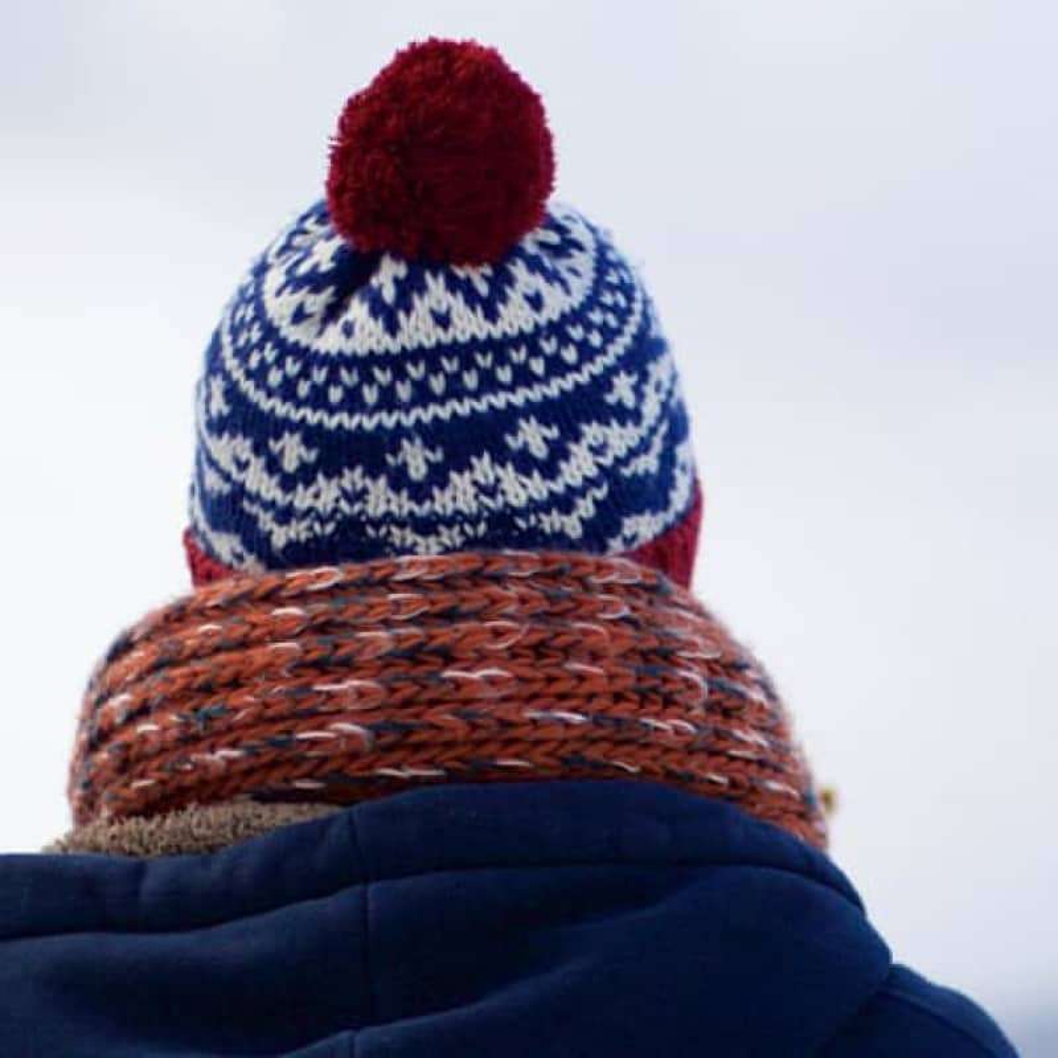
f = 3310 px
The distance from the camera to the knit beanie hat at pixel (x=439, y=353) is 1.36 m.
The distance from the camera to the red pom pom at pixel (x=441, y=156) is 1.40 m.
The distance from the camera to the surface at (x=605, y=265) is 1.43 m.
